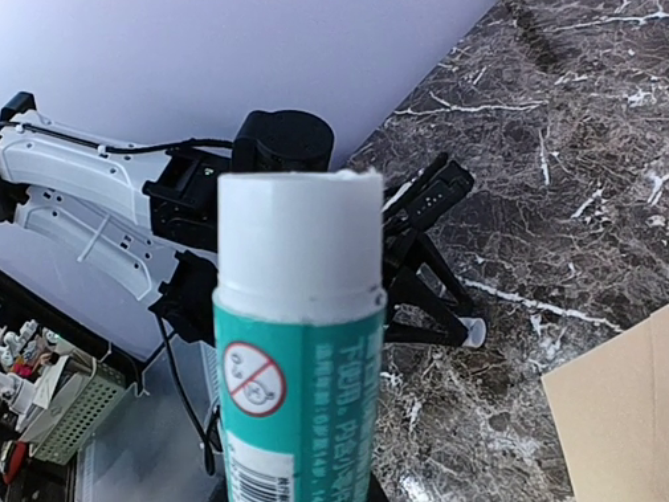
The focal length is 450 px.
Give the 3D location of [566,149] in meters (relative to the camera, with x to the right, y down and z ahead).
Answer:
(0.236, -0.103, 0.413)

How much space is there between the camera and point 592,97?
1.390 ft

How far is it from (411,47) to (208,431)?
68.2 centimetres

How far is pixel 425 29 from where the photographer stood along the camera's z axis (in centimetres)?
73.2

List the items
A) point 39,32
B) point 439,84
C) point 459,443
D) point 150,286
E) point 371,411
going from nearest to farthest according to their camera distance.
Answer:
point 371,411, point 459,443, point 150,286, point 39,32, point 439,84

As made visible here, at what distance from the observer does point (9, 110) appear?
35.5 centimetres

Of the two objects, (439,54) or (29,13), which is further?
(439,54)

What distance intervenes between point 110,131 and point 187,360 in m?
0.373

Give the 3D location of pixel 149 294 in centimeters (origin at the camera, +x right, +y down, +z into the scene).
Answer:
(-20.7, 4.9, 47.7)

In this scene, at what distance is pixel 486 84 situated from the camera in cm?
57.8

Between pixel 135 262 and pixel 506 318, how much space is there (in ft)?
1.245

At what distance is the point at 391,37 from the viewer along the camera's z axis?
0.715 m

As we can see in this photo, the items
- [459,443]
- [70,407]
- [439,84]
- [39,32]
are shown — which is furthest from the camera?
[70,407]

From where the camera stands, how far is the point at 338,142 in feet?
2.448

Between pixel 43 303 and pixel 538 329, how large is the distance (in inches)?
28.87

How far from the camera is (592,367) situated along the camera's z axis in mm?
275

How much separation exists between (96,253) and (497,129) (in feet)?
1.579

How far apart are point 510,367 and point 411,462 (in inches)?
4.22

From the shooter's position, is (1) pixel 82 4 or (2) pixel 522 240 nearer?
(2) pixel 522 240

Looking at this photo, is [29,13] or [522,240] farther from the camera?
[29,13]

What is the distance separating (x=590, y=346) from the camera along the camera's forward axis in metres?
0.289

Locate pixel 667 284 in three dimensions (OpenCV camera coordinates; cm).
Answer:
(24.2, 2.2, 27.0)

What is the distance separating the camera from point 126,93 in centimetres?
59.3
